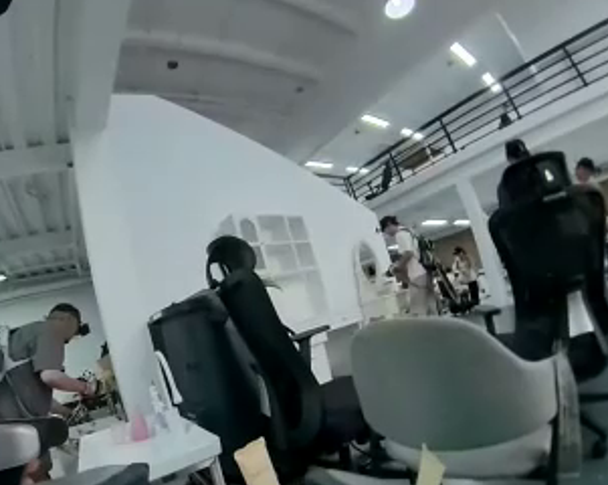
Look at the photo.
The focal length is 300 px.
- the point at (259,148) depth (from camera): 370.6 cm
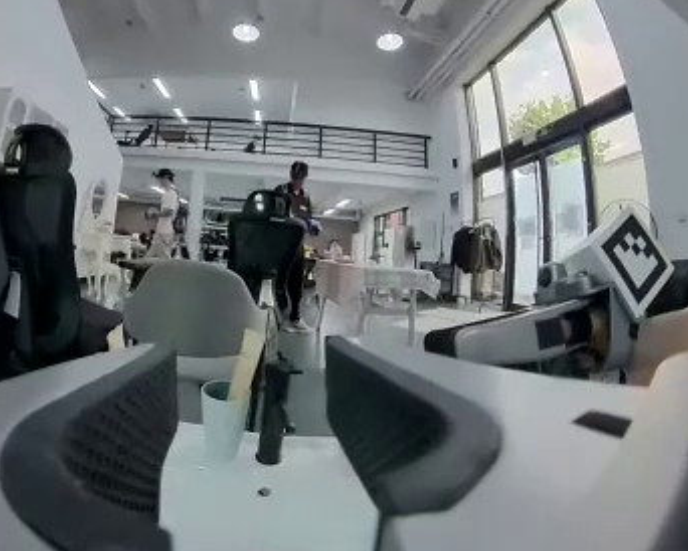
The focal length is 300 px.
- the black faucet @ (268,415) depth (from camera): 48.2 cm
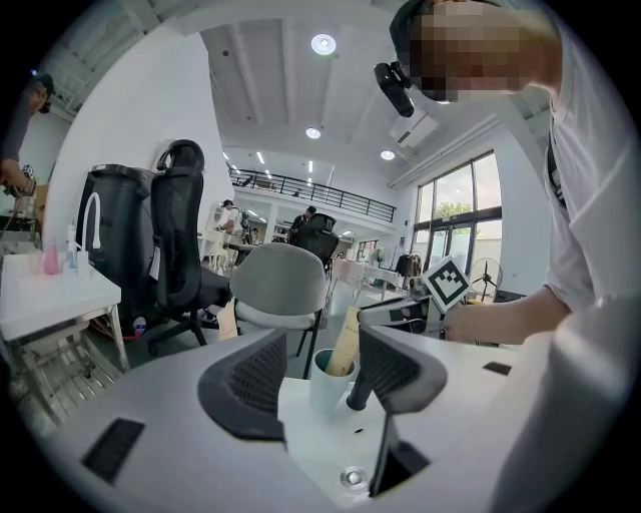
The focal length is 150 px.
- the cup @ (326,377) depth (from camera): 20.5 cm
